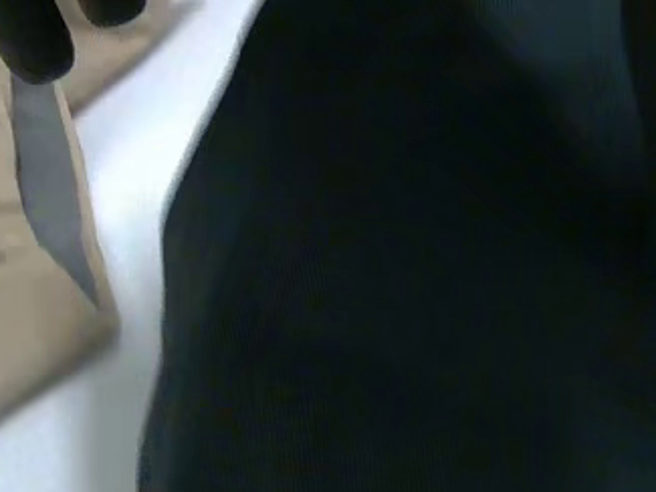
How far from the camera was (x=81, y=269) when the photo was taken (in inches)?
9.97

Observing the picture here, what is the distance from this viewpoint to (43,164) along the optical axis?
30.8 centimetres

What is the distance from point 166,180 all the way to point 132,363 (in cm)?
9.6

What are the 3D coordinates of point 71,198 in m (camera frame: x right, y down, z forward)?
(-0.095, -0.018, 0.294)

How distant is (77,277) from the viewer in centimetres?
24.9

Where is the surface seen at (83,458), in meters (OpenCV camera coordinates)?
(-0.061, 0.053, 0.199)

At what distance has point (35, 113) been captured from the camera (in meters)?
0.32

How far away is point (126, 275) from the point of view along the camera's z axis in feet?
0.84

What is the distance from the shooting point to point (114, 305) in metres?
0.24

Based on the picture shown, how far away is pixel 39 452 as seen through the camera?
203mm

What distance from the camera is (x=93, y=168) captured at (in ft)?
1.06

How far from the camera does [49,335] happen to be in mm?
224

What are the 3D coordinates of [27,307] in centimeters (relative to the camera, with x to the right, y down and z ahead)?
(-8.8, 1.8, 23.3)

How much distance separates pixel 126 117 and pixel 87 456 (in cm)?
19.1
